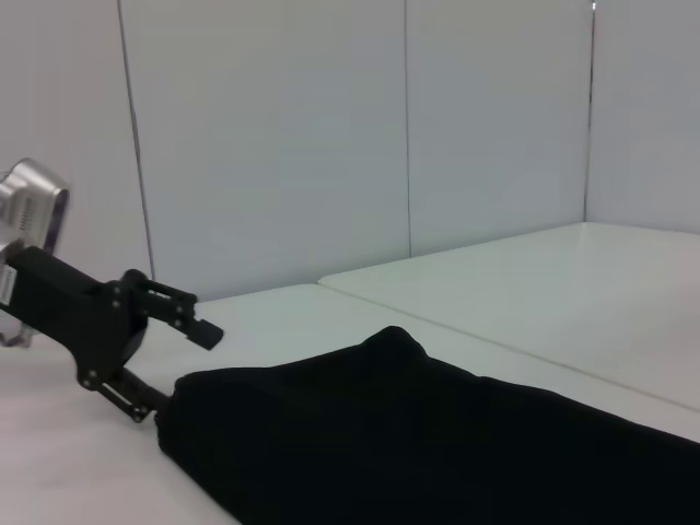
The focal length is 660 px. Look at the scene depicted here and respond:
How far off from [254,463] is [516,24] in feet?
2.85

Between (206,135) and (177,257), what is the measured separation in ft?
0.50

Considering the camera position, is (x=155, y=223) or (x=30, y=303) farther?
(x=155, y=223)

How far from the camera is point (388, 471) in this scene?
387 mm

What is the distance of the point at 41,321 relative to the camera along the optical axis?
18.35 inches

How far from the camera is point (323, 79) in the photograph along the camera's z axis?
87.3cm

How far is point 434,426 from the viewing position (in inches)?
17.57

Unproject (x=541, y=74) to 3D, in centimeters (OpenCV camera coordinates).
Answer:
(30.4, -31.0, 109.3)

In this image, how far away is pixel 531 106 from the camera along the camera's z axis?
1.09 meters

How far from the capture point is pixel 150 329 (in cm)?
71.0

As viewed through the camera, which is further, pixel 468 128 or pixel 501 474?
pixel 468 128

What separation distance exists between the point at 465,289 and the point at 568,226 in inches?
18.09

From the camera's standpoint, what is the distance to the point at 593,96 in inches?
45.39

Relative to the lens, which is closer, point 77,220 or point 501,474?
point 501,474

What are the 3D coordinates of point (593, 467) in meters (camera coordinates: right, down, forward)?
(0.137, 0.118, 0.388)

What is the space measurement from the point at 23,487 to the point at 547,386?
367mm

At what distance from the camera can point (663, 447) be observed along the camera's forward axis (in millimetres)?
403

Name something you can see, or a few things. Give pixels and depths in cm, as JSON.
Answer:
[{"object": "shirt", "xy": [439, 439], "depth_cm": 42.6}]
